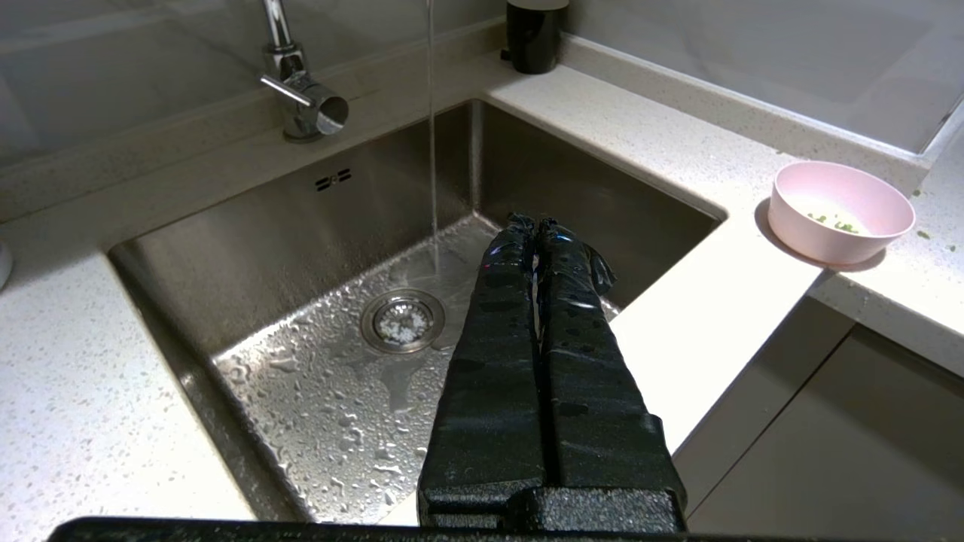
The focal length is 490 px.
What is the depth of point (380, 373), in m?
0.624
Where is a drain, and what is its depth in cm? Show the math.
Location: (403, 317)
Edge pixels: (361, 321), (443, 321)
Size in the image = 443 - 361 = 82 px
Physical size ~ 11.3 cm
Depth = focal length * physical size / size in the image = 490 * 11.3 / 82 = 67.5 cm
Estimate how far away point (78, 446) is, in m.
0.336
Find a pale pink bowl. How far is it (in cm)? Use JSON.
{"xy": [828, 189], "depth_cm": 51.2}
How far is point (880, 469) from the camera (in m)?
0.534
